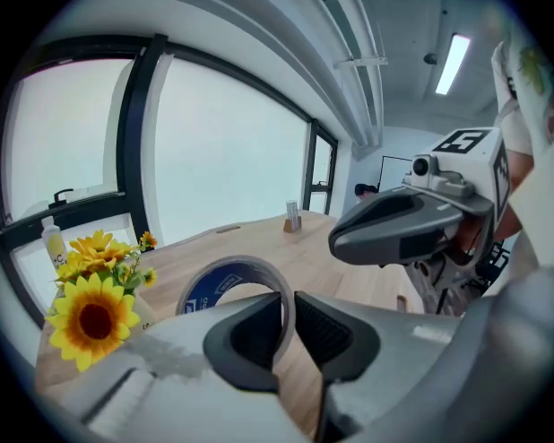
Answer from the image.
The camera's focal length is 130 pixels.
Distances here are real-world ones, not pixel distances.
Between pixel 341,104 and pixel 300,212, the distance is 1.40 m.
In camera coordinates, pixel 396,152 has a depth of 1.93 m.
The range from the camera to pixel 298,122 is 1.25 m.
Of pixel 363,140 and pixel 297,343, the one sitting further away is pixel 363,140.
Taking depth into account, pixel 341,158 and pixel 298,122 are 1.06 m apart.
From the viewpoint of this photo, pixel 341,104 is 1.15 m away.
